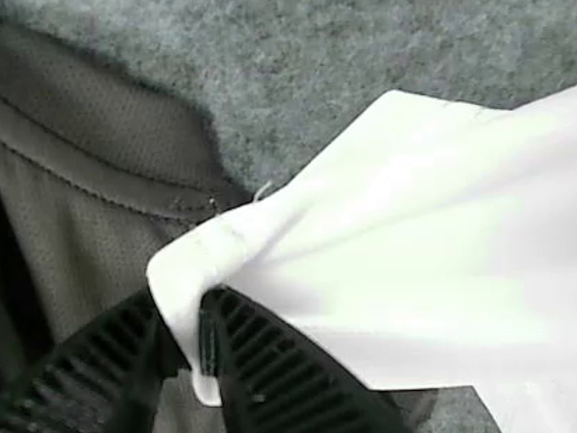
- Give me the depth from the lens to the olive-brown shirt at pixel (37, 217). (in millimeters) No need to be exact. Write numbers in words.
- one hundred twenty-four millimetres
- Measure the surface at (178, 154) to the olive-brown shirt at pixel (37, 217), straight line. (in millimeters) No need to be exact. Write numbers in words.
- thirty-three millimetres
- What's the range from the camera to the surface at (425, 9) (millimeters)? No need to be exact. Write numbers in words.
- one hundred thirty-eight millimetres
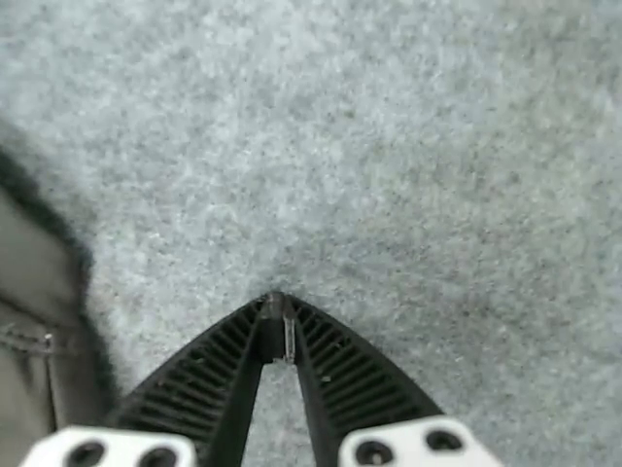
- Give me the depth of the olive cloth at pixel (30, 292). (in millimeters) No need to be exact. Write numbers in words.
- one hundred four millimetres
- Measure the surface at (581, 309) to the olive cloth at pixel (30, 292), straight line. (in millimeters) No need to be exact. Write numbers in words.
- one hundred forty millimetres
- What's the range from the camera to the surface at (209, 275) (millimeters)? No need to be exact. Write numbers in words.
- one hundred fifteen millimetres
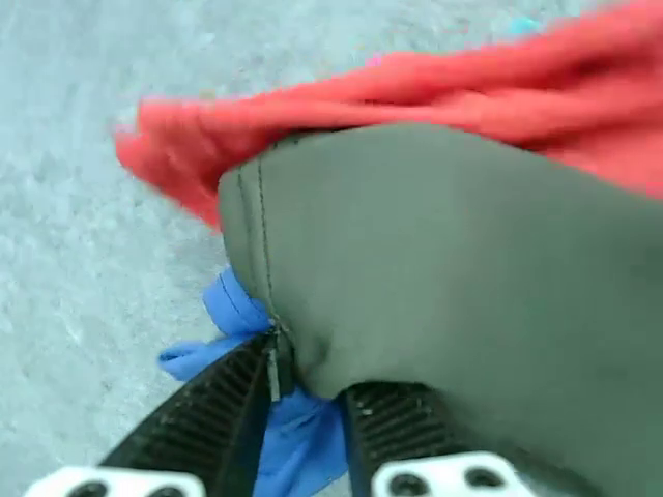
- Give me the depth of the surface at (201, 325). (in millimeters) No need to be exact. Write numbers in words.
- two hundred twenty-seven millimetres
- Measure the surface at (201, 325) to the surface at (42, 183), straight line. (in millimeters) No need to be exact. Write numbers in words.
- one hundred eight millimetres
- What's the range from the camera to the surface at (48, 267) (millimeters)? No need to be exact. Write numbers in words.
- two hundred thirty-seven millimetres
